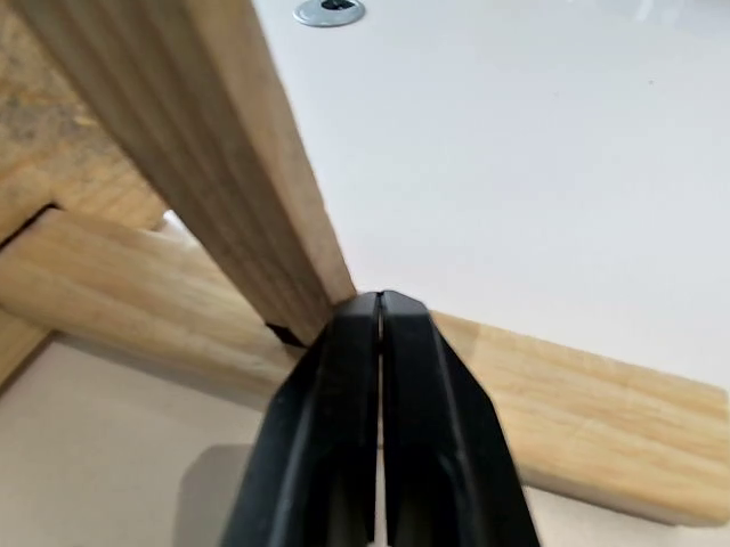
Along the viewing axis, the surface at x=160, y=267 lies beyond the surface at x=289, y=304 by 32 mm.
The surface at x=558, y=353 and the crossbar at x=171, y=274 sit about 130 mm from each other.
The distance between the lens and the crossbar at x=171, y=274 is 121 mm.
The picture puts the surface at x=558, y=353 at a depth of 107 mm.
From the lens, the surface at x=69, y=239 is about 126 mm away.
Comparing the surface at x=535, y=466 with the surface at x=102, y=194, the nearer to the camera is the surface at x=535, y=466.
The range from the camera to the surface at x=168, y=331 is 111 mm.
